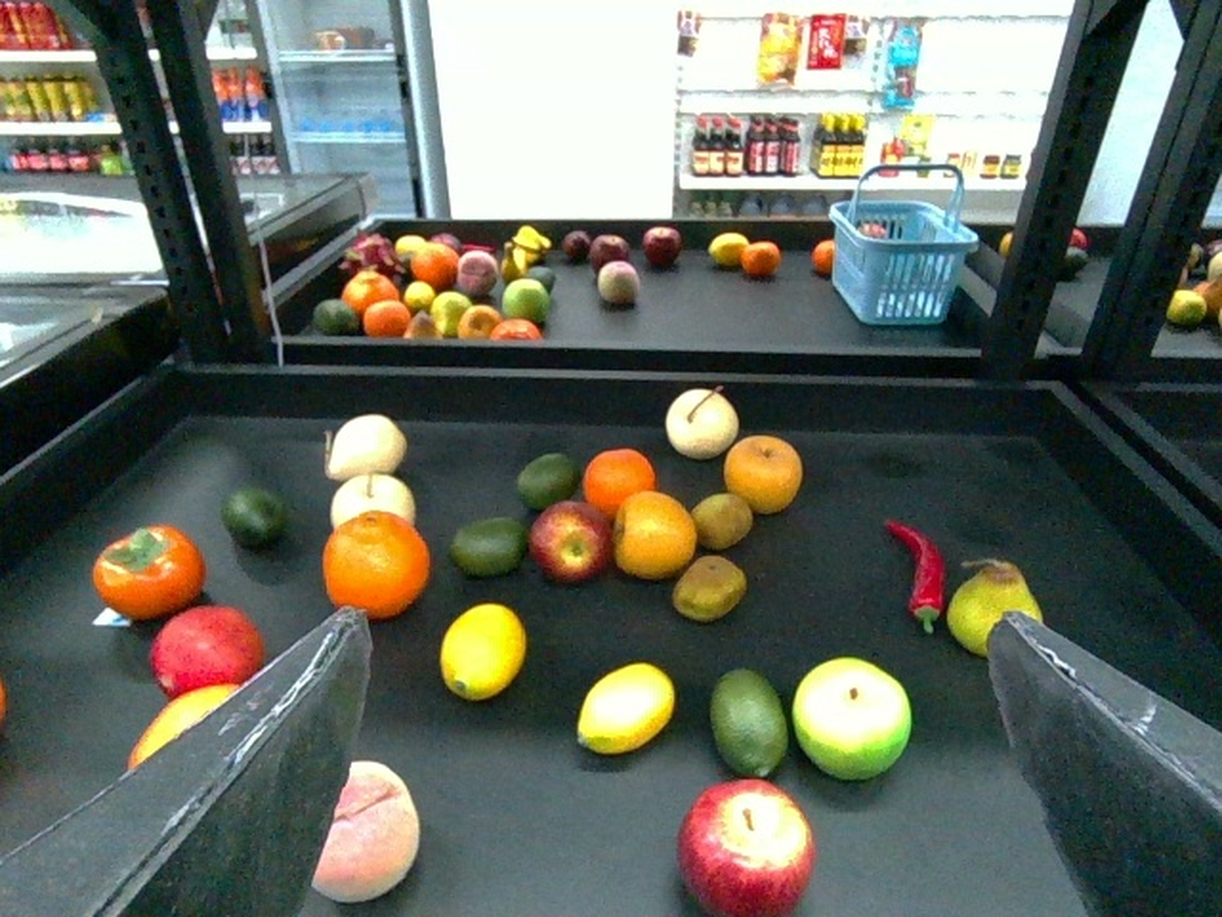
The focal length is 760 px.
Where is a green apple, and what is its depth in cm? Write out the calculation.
Position in the image: (850, 717)
Edge pixels: (851, 658), (851, 780)
Size in the image = 780 - 658 = 122 px
Real size ≈ 8.7 cm
Distance = focal length × real size / size in the image = 760 × 8.7 / 122 = 54.2 cm
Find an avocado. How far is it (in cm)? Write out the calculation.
Position in the image: (749, 717)
Edge pixels: (713, 730), (785, 716)
Size in the image = √((785 - 713)² + (730 - 716)²) = 73 px
Real size ≈ 5.3 cm
Distance = focal length × real size / size in the image = 760 × 5.3 / 73 = 55.2 cm
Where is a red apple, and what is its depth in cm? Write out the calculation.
Position in the image: (743, 847)
Edge pixels: (678, 848), (814, 848)
Size in the image = 814 - 678 = 136 px
Real size ≈ 8.3 cm
Distance = focal length × real size / size in the image = 760 × 8.3 / 136 = 46.4 cm
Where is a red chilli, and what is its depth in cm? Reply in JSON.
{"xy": [921, 564], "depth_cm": 73.8}
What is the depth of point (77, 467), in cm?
85.3
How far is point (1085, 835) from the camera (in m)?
0.084
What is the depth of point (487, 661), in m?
0.599
